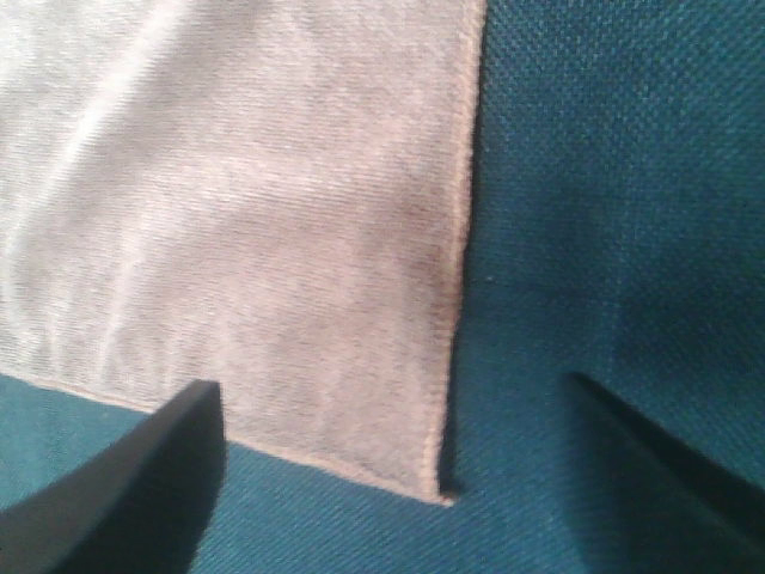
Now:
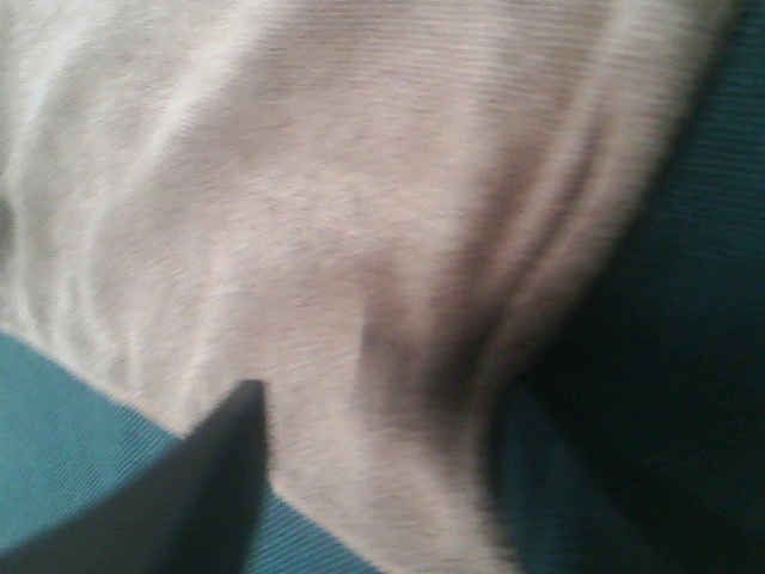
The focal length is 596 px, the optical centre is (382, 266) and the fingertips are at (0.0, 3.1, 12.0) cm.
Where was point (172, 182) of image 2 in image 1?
[84, 183]
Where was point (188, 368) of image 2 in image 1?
[103, 340]
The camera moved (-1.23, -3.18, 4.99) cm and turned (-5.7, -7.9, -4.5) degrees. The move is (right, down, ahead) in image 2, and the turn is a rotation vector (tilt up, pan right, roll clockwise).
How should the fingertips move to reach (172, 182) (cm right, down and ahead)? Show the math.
Same point in image 1: (84, 183)
Lens distortion: small
Corrected for the turn = (84, 183) rotated by (5.7, 7.9, 4.5) degrees = (185, 109)
Disparity in y = 109 - 182 = -73 px
Pixels from centre = 109 - 266 = -157 px
Depth = (focal length * move down - pixels from centre * move ahead) / disparity = (596 * (-3.18) - (-157) * 4.99) / (-73) = (-1895.28 - (-783.43)) / (-73) = -1111.85 / (-73) = 15.2 cm
Right of the camera = (x - centre x) * depth / focal length = (172 - 382) * 15.2 / 596 = -5.4 cm
Down from the camera = (y - centre y) * depth / focal length = (182 - 266) * 15.2 / 596 = -2.1 cm
Offset = (right, down, depth) - fingertips = (-5.4, -2.1, 15.2) - (0.0, 3.1, 12.0) = (-5.4, -5.2, 3.2) cm
Between the fingers? no
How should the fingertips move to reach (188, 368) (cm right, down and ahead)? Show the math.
Same point in image 1: (103, 340)
Lens distortion: small
Corrected for the turn = (103, 340) rotated by (5.7, 7.9, 4.5) degrees = (197, 260)
Disparity in y = 260 - 368 = -108 px
Pixels from centre = 260 - 266 = -6 px
Depth = (focal length * move down - pixels from centre * move ahead) / disparity = (596 * (-3.18) - (-6) * 4.99) / (-108) = (-1895.28 - (-29.94)) / (-108) = -1865.34 / (-108) = 17.3 cm
Right of the camera = (x - centre x) * depth / focal length = (188 - 382) * 17.3 / 596 = -5.6 cm
Down from the camera = (y - centre y) * depth / focal length = (368 - 266) * 17.3 / 596 = 3.0 cm
Offset = (right, down, depth) - fingertips = (-5.6, 3.0, 17.3) - (0.0, 3.1, 12.0) = (-5.6, -0.1, 5.3) cm
Between the fingers? no
